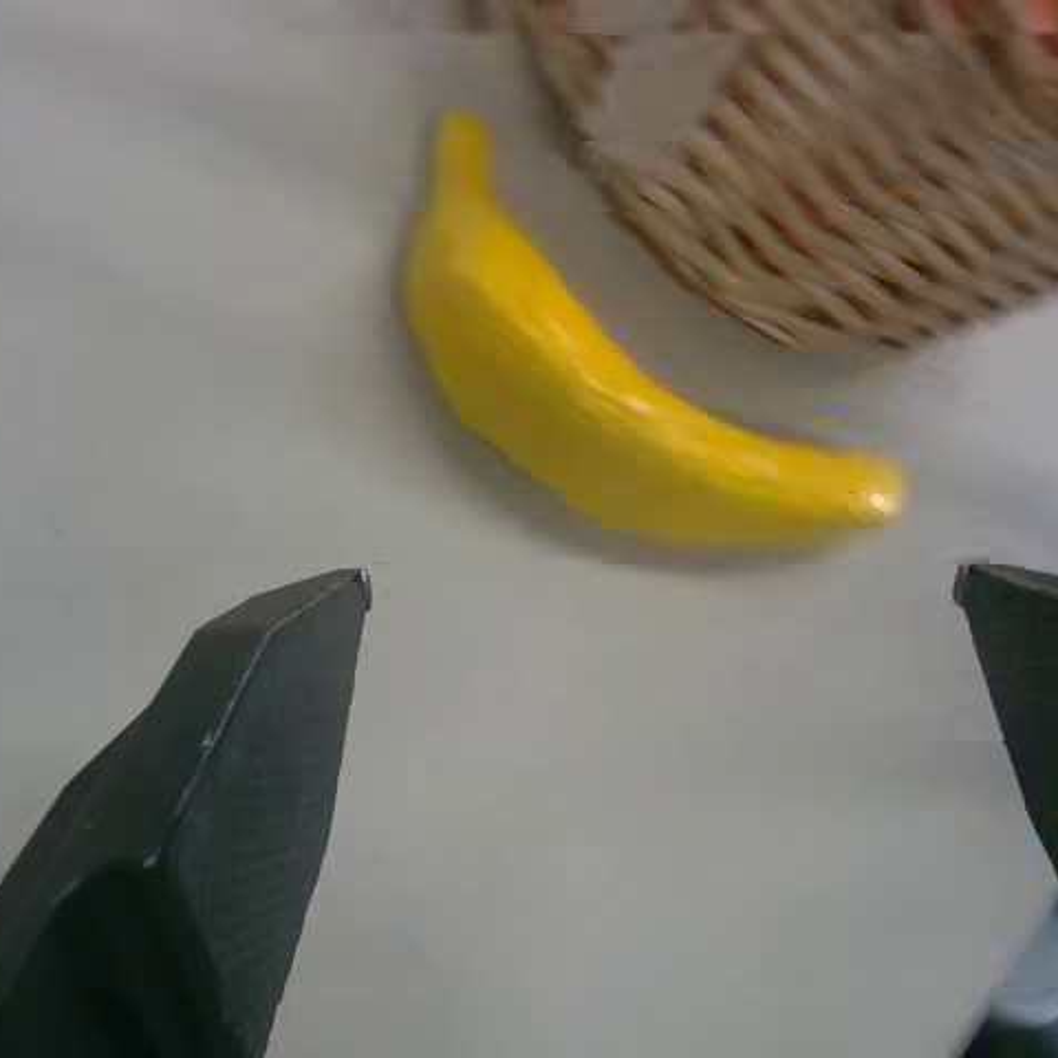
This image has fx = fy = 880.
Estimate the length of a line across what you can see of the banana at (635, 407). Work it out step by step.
Physical size ≈ 11.2 cm
Endpoints: (417, 225), (794, 540)
Size in pixels = √((794 − 417)² + (540 − 225)²) = 491 px
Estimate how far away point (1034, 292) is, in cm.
21.9
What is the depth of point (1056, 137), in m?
0.175
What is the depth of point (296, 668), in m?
0.078
